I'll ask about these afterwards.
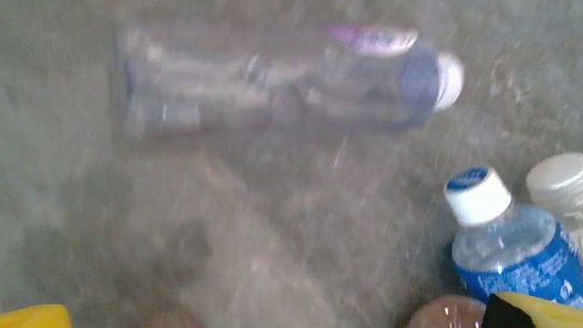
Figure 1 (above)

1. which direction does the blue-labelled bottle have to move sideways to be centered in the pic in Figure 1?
Left
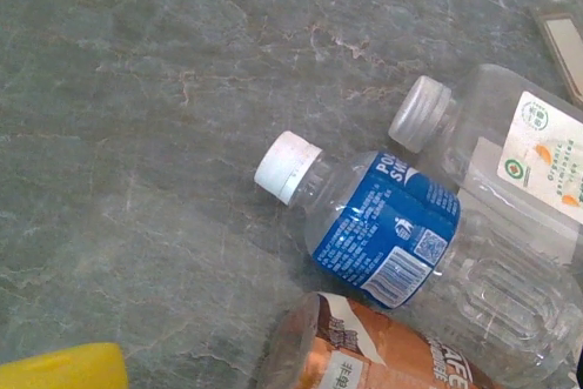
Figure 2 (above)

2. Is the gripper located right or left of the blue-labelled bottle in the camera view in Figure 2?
Left
